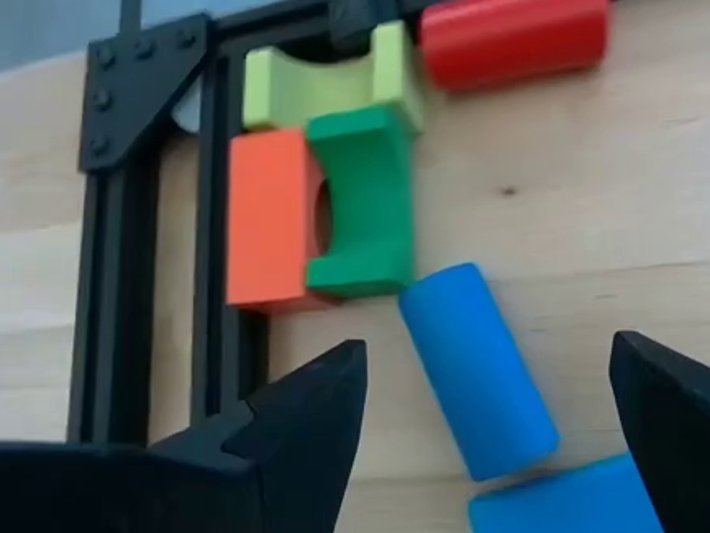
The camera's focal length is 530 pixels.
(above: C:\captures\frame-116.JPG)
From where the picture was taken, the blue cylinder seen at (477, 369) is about 0.158 metres away.
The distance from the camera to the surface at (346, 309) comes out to 0.208 metres.
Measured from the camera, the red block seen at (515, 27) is 0.173 metres away.
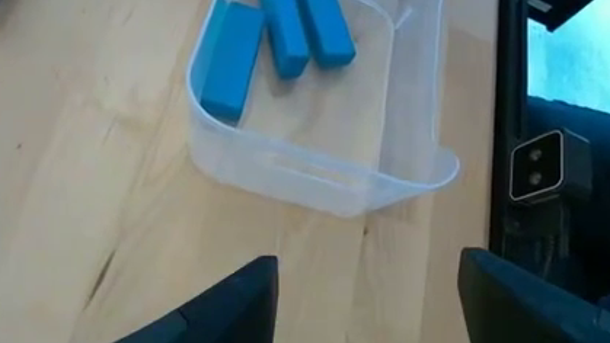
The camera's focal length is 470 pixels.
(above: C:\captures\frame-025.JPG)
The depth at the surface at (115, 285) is 0.237 metres.
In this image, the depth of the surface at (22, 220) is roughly 0.234 metres.
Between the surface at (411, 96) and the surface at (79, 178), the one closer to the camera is the surface at (79, 178).
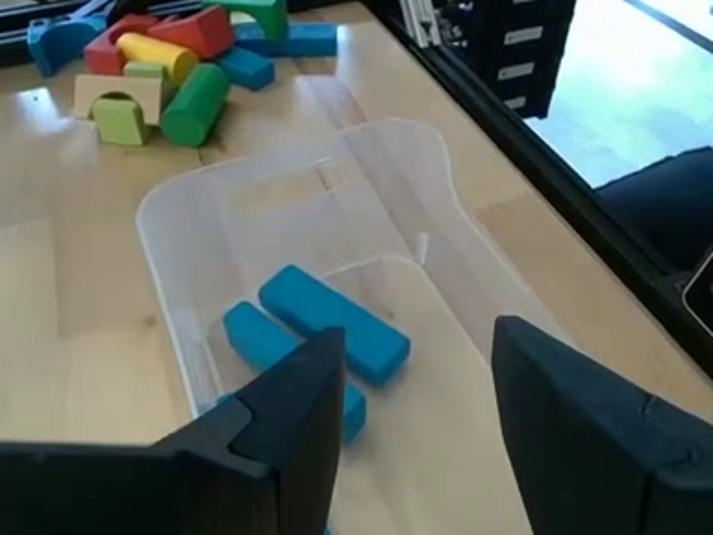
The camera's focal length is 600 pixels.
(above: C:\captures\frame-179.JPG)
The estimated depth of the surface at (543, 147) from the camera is 0.389 metres.
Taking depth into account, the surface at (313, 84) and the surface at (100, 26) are 0.178 metres apart.
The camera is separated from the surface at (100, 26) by 0.462 metres.
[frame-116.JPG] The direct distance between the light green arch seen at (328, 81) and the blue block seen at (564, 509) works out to 0.167 metres.
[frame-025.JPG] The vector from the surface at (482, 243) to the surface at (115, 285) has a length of 0.235 metres.
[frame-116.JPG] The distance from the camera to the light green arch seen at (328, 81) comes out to 0.202 metres.
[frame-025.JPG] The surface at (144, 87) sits 0.281 metres from the camera.
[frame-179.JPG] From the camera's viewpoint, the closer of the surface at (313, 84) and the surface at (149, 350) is the surface at (149, 350).
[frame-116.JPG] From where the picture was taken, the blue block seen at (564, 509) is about 0.150 metres away.
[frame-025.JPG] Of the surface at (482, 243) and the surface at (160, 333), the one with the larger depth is the surface at (482, 243).
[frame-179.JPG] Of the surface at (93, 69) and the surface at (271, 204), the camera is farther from the surface at (93, 69).
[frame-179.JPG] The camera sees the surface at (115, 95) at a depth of 0.394 metres.
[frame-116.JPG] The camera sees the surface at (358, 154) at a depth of 0.194 metres.
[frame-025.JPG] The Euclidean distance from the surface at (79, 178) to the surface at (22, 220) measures 0.034 metres.
